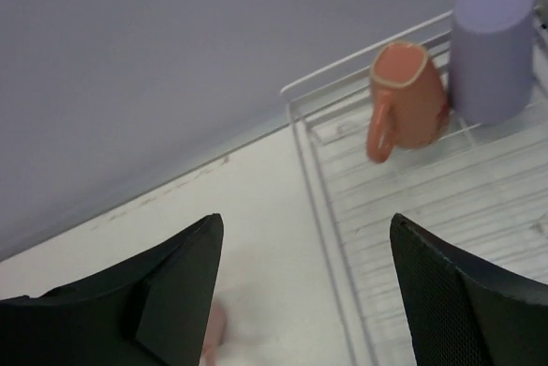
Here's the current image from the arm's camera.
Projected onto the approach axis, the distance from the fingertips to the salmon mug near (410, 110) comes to 19 cm.
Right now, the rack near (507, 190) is 34 cm from the gripper tips.
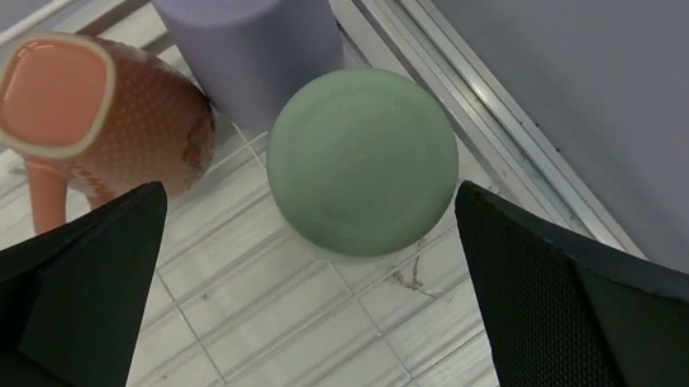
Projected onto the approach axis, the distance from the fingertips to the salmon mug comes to 4 cm.
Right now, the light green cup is 2 cm from the gripper tips.
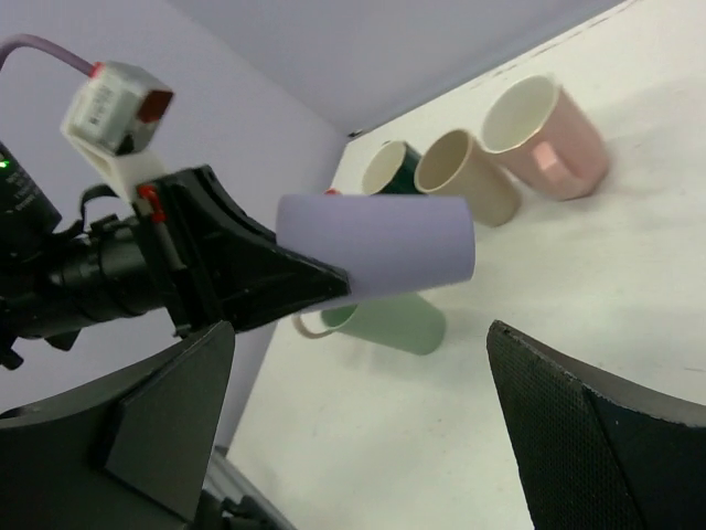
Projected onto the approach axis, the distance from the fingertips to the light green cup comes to 17 cm.
